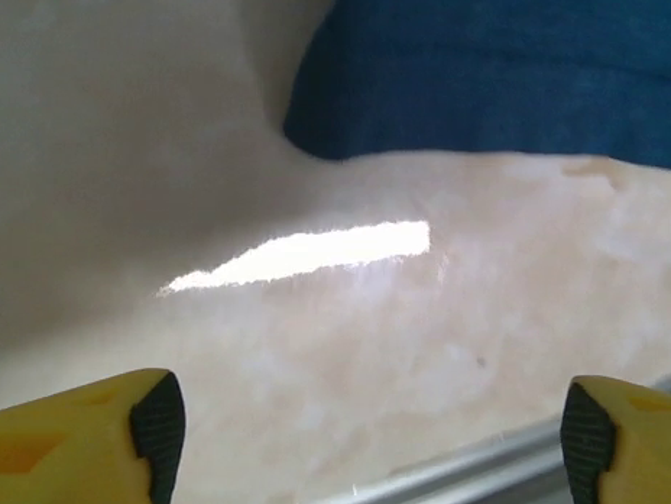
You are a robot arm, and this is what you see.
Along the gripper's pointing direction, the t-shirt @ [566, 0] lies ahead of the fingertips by 7.0 centimetres.
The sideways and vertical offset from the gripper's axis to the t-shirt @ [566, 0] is 4.5 centimetres to the right and 5.4 centimetres up.
